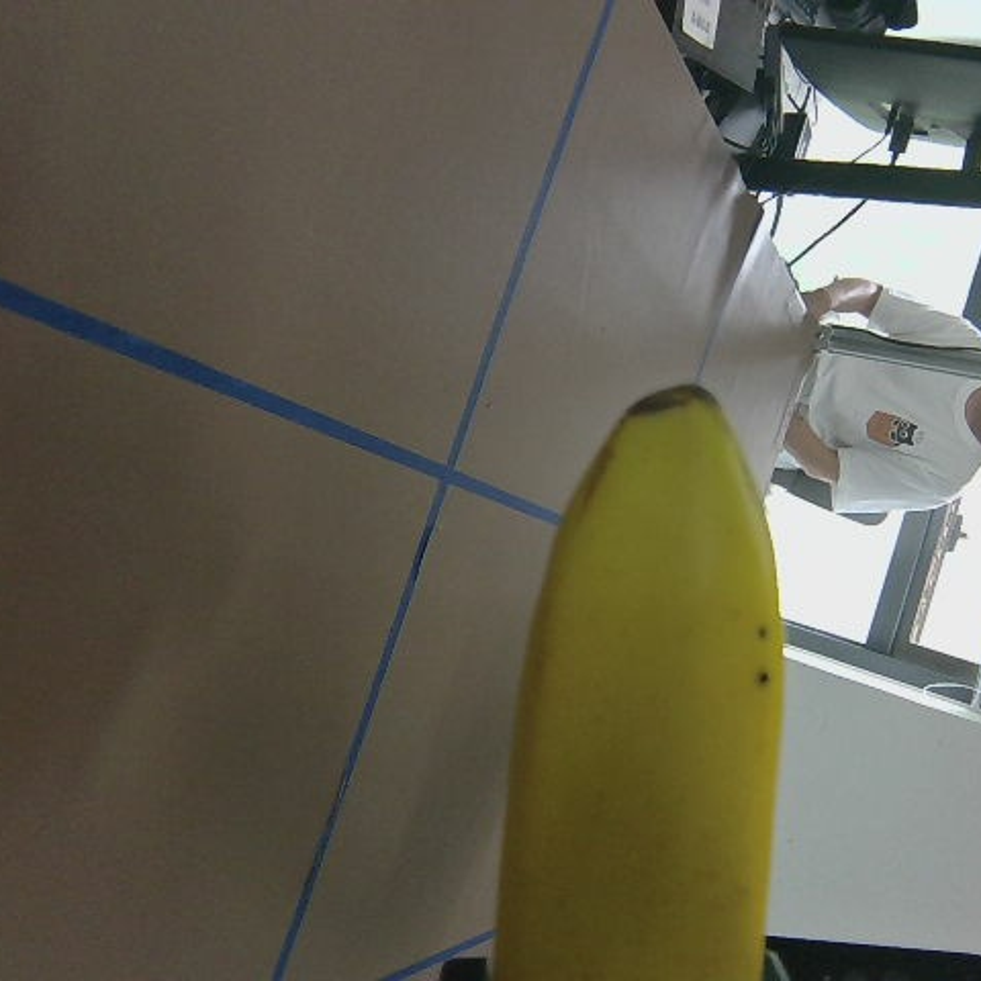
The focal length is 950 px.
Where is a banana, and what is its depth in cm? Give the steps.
Location: (648, 724)
Edges: (524, 678), (781, 697)
Size in the image = sqrt((781 - 524)^2 + (697 - 678)^2) = 258 px
Physical size: about 3.7 cm
Distance = focal length * physical size / size in the image = 950 * 3.7 / 258 = 13.6 cm
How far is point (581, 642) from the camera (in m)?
0.132
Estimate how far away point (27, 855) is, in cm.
44.0
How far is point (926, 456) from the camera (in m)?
2.313
